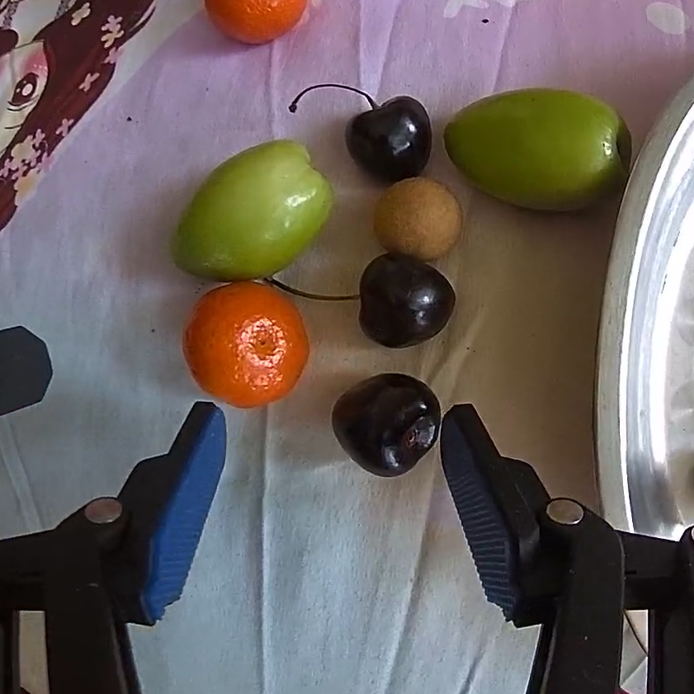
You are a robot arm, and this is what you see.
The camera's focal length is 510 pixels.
By true physical size, the smaller of the brown longan and the tangerine is the brown longan.
In the image, the steel plate @ (674, 210) is, relative to the brown longan, on the right.
For the steel plate @ (674, 210) versus the dark cherry in the camera frame, the vertical direction is up.
Which way the dark cherry moves to reach the tangerine, left or right in the image: left.
